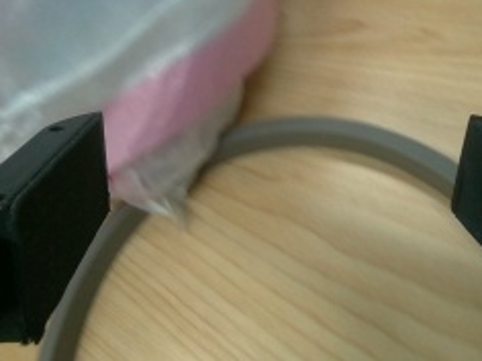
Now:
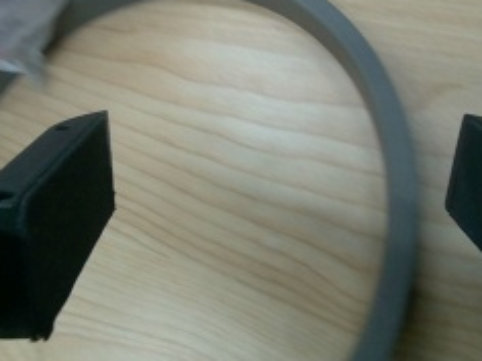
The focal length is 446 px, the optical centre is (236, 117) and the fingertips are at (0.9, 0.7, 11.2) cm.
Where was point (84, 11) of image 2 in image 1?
[228, 151]
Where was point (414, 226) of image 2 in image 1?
out of view
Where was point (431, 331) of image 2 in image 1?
out of view
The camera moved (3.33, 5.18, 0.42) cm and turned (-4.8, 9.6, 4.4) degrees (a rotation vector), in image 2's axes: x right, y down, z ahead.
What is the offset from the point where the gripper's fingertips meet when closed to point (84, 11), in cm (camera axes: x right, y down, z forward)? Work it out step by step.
Match in image 1: (228, 151)
Lens distortion: small
Without the rotation = (228, 151) rotated by (4.8, -9.6, -4.4) degrees = (154, 117)
Disparity in y = 117 - 11 = 106 px
Pixels from centre = 117 - 117 = 0 px
Depth = (focal length * move down - pixels from centre * move ahead) / disparity = (446 * 5.18 - 0 * 0.42) / 106 = (2310.28 - 0) / 106 = 2310.28 / 106 = 21.8 cm
Right of the camera = (x - centre x) * depth / focal length = (84 - 236) * 21.8 / 446 = -7.4 cm
Down from the camera = (y - centre y) * depth / focal length = (11 - 117) * 21.8 / 446 = -5.2 cm
Offset = (right, down, depth) - fingertips = (-7.4, -5.2, 21.8) - (0.9, 0.7, 11.2) = (-8.3, -5.9, 10.6) cm
Between the fingers? no
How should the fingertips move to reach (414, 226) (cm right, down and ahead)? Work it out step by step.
Match in image 1: out of view, so can't triangulate
Estimated depth ~ 12.8 cm
Right of the camera = (x - centre x) * depth / focal length = (414 - 236) * 12.8 / 446 = 5.1 cm
Down from the camera = (y - centre y) * depth / focal length = (226 - 117) * 12.8 / 446 = 3.1 cm
Offset = (right, down, depth) - fingertips = (5.1, 3.1, 12.8) - (0.9, 0.7, 11.2) = (4.2, 2.4, 1.6) cm
Between the fingers? no
